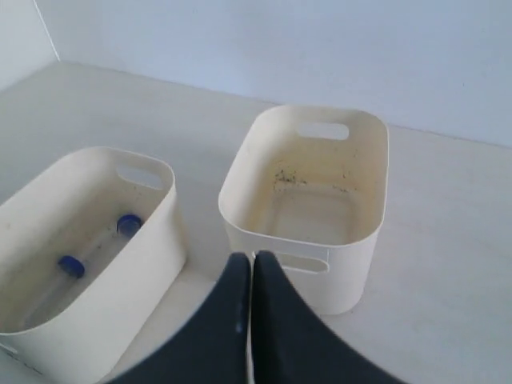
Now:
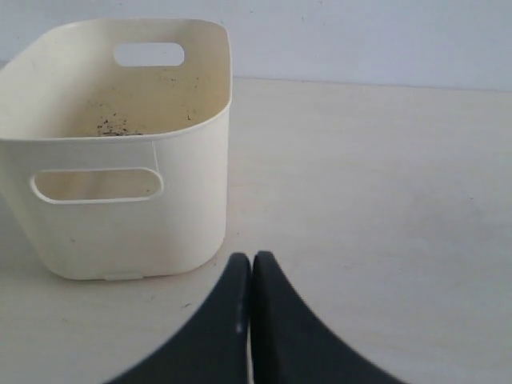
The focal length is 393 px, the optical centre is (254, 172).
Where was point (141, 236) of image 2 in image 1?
[307, 290]
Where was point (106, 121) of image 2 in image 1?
[281, 171]
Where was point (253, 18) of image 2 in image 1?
[413, 81]
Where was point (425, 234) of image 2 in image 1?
out of view
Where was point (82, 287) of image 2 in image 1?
hidden
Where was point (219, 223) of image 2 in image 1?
[361, 285]
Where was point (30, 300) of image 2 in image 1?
hidden
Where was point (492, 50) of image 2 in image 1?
out of view
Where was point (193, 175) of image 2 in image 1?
[349, 264]
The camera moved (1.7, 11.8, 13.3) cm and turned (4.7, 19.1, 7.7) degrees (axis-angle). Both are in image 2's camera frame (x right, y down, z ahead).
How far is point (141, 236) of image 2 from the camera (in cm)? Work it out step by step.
Match in image 1: (307, 290)
Lens distortion: small
Without the rotation = (307, 290) rotated by (-4.7, -19.1, -7.7) degrees = (193, 327)
Shift in y = 327 - 236 = 91 px
Pixels from centre = 327 - 172 = 155 px
Depth = (focal length * move down - pixels from centre * move ahead) / shift = (393 * 11.8 - 155 * 13.3) / 91 = (4637.4 - 2061.5) / 91 = 2575.9 / 91 = 28.3 cm
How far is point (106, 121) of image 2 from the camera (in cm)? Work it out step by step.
Match in image 1: (281, 171)
Lens distortion: small
Without the rotation = (281, 171) rotated by (-4.7, -19.1, -7.7) degrees = (150, 209)
Shift in y = 209 - 121 = 88 px
Pixels from centre = 209 - 172 = 37 px
Depth = (focal length * move down - pixels from centre * move ahead) / shift = (393 * 11.8 - 37 * 13.3) / 88 = (4637.4 - 492.1) / 88 = 4145.3 / 88 = 47.1 cm
